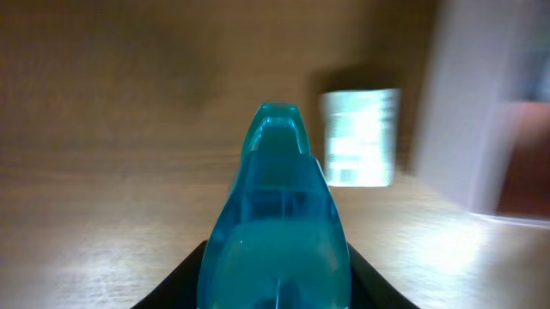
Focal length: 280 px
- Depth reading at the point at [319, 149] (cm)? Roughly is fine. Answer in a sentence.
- Looking through the camera, the point at [319, 149] is about 28 centimeters away.
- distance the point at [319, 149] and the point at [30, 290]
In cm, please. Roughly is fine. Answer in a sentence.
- The actual distance between the point at [319, 149] and the point at [30, 290] is close to 35 centimeters.
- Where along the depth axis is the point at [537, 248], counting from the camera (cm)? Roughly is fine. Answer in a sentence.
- The z-distance from the camera to the point at [537, 248] is 30 centimeters.
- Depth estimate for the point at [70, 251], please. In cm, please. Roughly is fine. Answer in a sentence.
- The distance between the lens and the point at [70, 251] is 30 centimeters.
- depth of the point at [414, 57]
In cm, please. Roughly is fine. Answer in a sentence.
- Relative to the camera, the point at [414, 57] sits at a depth of 26 centimeters.
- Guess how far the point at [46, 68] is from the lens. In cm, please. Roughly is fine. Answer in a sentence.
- The estimated depth of the point at [46, 68] from the camera is 26 centimeters.
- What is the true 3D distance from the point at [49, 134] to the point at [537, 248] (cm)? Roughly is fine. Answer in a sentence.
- Measured point to point, the point at [49, 134] and the point at [537, 248] are 52 centimeters apart.
